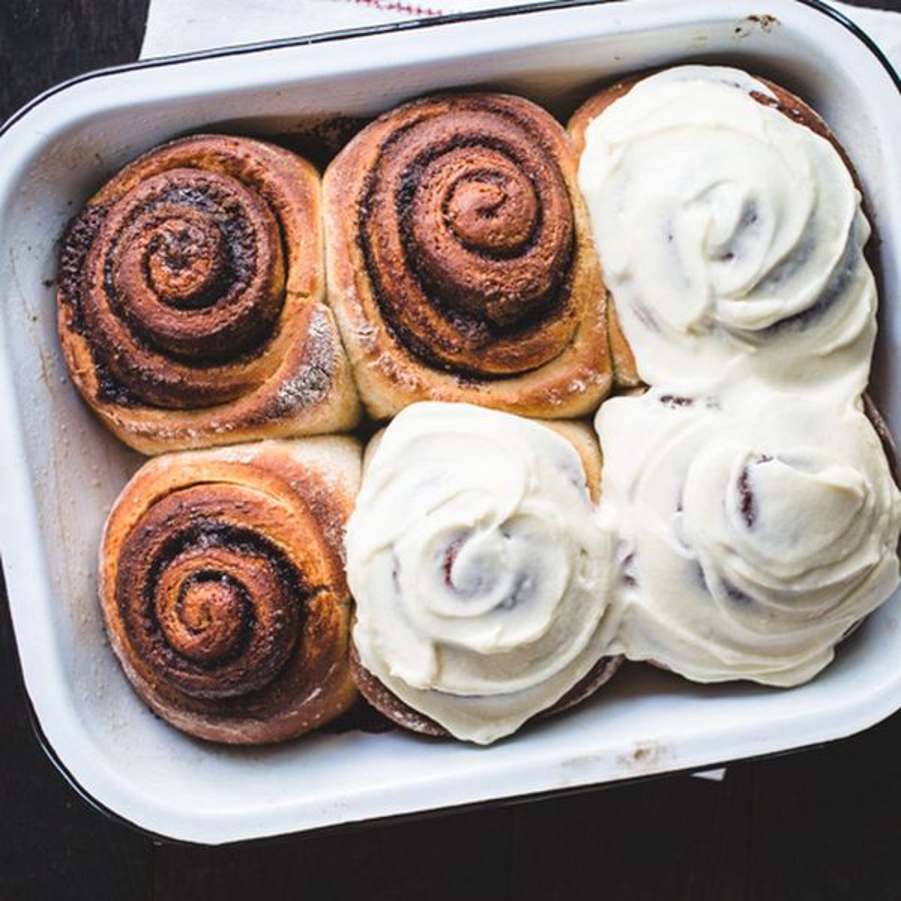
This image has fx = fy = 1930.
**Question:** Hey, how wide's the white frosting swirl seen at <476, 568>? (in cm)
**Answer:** I'd estimate 8.0 centimetres.

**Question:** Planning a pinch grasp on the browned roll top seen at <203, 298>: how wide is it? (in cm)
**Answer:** 8.2 centimetres

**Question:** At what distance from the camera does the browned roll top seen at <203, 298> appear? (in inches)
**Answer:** I'd estimate 23.1 inches.

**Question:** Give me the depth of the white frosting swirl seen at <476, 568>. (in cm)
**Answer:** About 57.5 centimetres from the camera.

